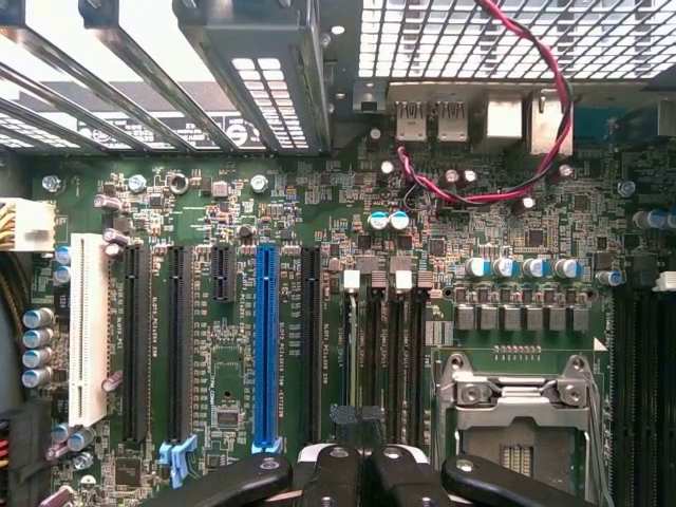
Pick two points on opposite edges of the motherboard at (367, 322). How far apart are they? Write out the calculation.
True size ≈ 26.9 cm
Edges: (35, 324), (615, 321)
Size in the image = √((615 - 35)² + (324 - 321)²) = 580 px
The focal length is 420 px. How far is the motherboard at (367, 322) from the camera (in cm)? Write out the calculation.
Distance = focal length × true size / size in the image = 420 × 26.9 / 580 = 19.5 cm
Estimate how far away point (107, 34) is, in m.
0.091
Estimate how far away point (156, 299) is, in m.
0.197
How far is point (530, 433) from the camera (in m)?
0.190
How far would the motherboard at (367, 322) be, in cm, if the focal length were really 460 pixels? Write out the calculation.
Distance = focal length × true size / size in the image = 460 × 26.9 / 580 = 21.3 cm
